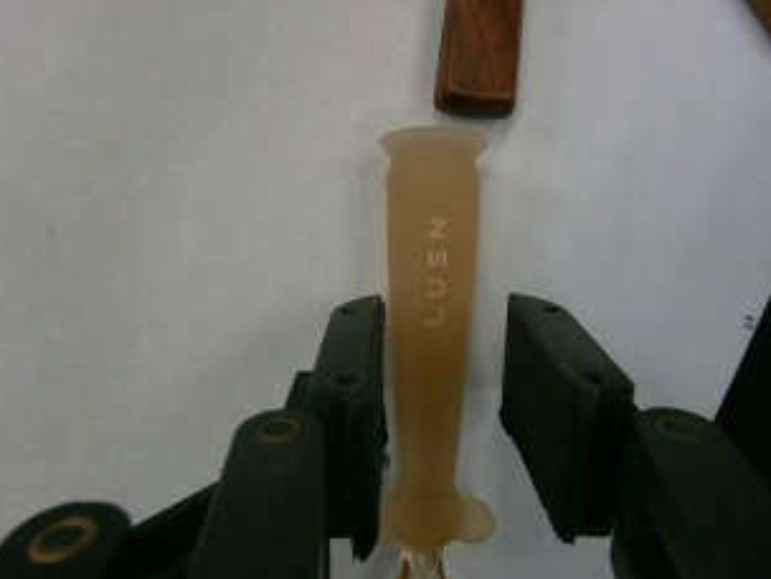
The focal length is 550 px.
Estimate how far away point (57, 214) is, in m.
0.112
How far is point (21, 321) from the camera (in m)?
0.111
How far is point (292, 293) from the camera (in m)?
0.115
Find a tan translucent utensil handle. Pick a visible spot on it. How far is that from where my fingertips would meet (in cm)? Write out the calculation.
Where the fingertips would meet: at (447, 339), depth ≈ 11.4 cm
Tan translucent utensil handle: at (432, 214), depth ≈ 10.2 cm
Forward = object depth - fingertip depth = 10.2 - 11.4 = -1.2 cm
Right of the fingertips ≈ -0.4 cm
Down from the fingertips ≈ -2.4 cm
Distance = sqrt(forward^2 + right^2 + down^2) = sqrt((-1.2)^2 + (-0.4)^2 + (-2.4)^2) = 2.7 cm
